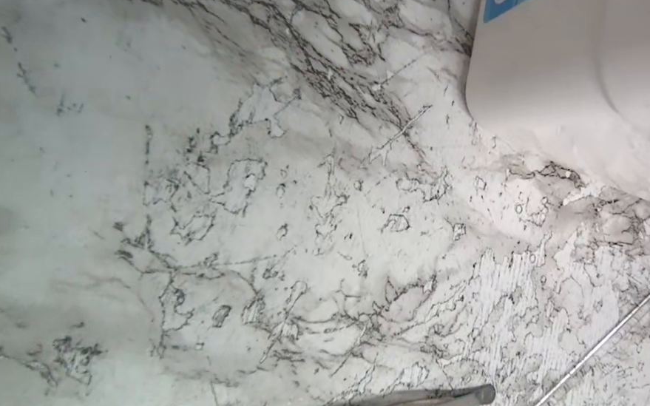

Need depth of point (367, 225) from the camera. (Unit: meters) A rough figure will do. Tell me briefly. The camera's distance to point (367, 225) comes out to 0.25 metres.
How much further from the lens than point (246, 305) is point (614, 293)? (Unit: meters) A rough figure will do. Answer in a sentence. In this image, point (614, 293) is behind point (246, 305) by roughly 0.09 metres.
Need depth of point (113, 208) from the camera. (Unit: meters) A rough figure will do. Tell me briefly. Point (113, 208) has a depth from the camera of 0.21 metres.
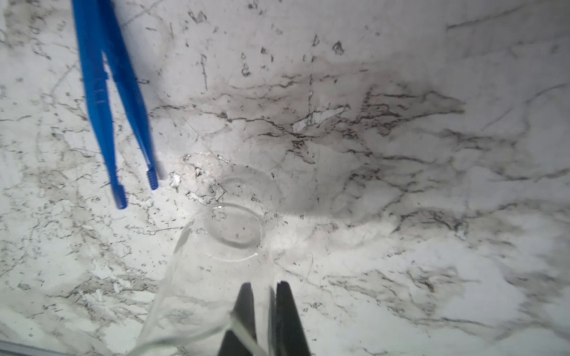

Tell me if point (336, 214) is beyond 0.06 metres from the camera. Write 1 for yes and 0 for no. 1
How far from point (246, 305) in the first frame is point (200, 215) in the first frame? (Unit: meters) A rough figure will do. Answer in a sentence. The distance of point (200, 215) in the first frame from point (246, 305) in the first frame is about 0.04 metres.
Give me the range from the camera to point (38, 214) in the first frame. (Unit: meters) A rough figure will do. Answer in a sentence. Measured from the camera, point (38, 214) in the first frame is 0.20 metres away.
